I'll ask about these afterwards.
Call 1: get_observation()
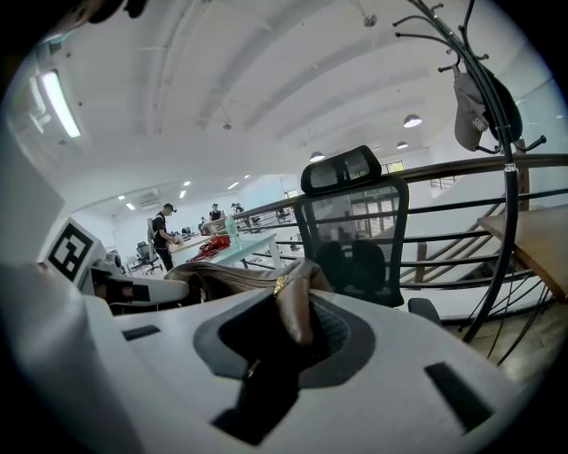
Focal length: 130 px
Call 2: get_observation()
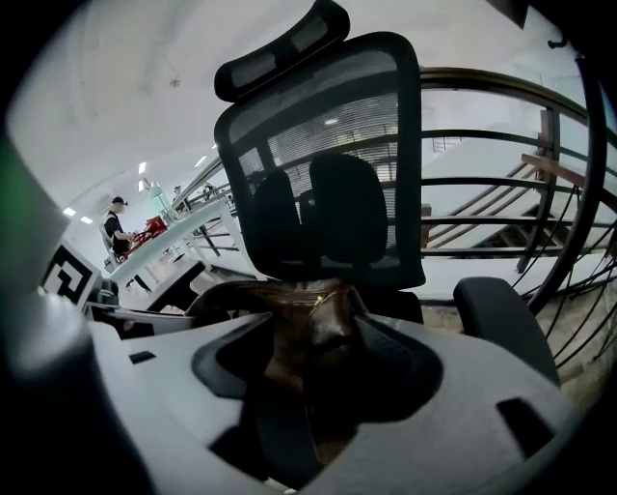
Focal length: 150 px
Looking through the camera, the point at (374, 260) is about 29 centimeters away.
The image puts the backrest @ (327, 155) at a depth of 25 centimeters.
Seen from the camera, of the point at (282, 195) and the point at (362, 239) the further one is the point at (282, 195).
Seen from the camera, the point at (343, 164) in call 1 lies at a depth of 54 centimeters.
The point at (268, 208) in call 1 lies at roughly 130 centimeters from the camera.
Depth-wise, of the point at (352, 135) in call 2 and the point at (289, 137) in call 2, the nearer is the point at (352, 135) in call 2.
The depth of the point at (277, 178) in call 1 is 623 centimeters.
